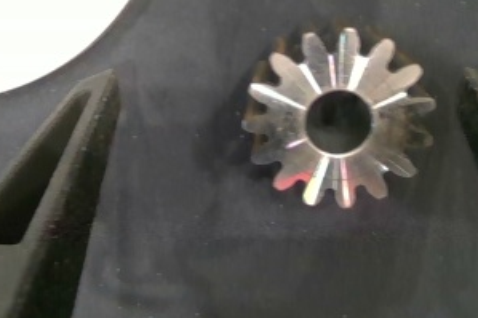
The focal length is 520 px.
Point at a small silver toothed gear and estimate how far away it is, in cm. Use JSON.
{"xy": [338, 127], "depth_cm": 12.2}
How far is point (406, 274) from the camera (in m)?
0.15
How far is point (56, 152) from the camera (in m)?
0.10
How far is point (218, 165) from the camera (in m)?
0.15
